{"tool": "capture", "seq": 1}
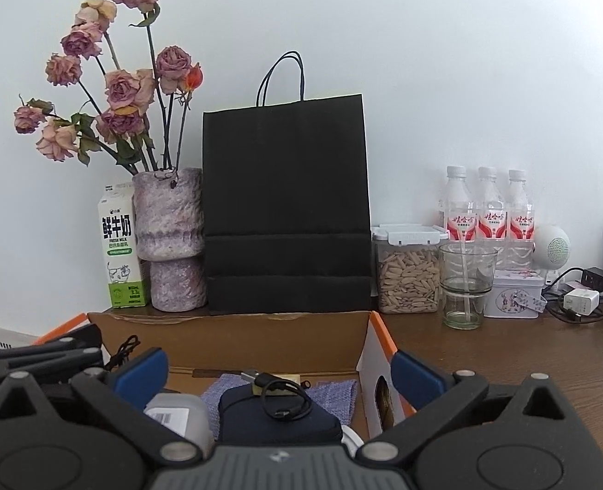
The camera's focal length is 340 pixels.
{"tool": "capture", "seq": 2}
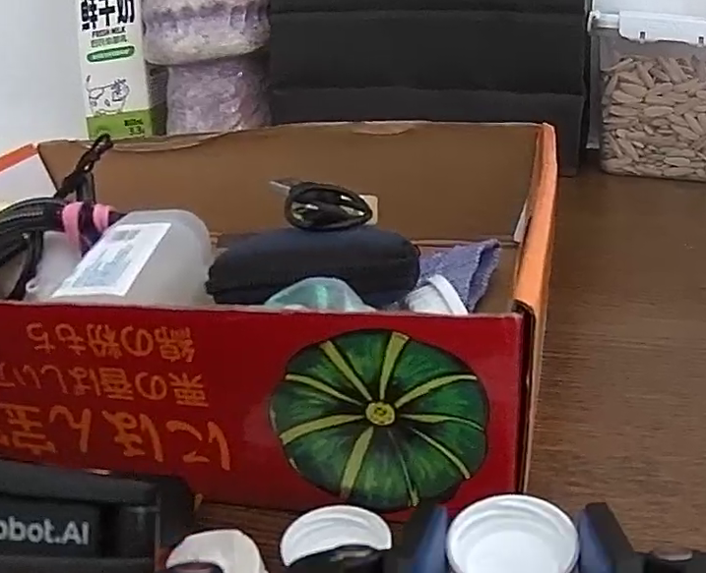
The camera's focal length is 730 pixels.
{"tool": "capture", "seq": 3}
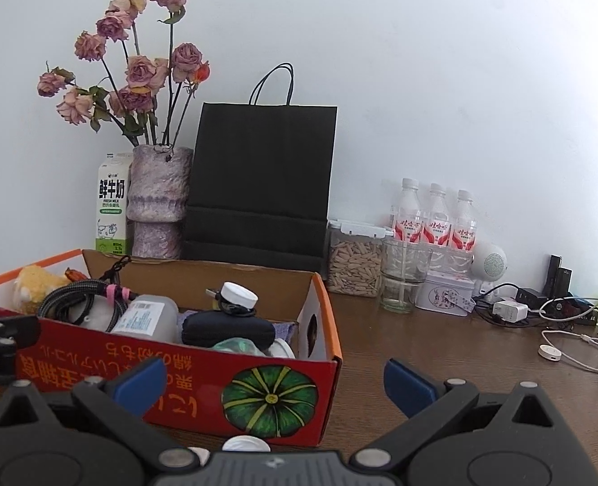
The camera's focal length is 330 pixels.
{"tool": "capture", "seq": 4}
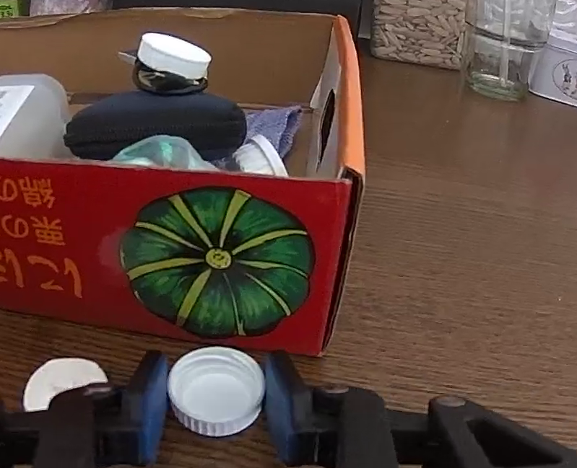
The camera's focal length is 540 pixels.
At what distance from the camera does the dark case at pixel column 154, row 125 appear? 19.2 cm
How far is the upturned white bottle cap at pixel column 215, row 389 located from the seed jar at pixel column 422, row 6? 46.1 cm
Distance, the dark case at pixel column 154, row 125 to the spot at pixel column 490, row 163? 23.1 cm
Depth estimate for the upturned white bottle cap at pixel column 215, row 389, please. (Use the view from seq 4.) 12.7 cm
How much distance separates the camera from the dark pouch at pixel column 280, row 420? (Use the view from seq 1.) 17.6 cm
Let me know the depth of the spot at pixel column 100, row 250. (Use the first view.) 69.3 cm
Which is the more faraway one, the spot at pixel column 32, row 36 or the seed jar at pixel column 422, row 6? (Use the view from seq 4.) the seed jar at pixel column 422, row 6
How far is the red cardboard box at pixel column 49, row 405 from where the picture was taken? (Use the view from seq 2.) 22.4 cm
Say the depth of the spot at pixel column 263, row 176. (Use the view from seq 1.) 51.0 cm
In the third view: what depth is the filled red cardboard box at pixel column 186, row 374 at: 18.5 cm
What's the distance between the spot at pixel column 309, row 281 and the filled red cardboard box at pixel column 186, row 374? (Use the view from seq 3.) 24.5 cm
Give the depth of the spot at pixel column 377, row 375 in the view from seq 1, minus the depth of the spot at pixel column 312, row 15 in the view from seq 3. -36.6 cm
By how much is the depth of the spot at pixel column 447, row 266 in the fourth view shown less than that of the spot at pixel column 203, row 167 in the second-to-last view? 35.0 cm
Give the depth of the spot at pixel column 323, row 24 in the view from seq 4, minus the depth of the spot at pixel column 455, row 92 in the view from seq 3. -29.8 cm
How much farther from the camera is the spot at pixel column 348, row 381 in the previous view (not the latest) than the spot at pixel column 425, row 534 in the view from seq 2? 18.5 cm
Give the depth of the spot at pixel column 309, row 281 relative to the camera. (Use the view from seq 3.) 41.4 cm
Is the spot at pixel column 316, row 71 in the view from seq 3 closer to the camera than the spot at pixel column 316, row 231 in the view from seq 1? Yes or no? no
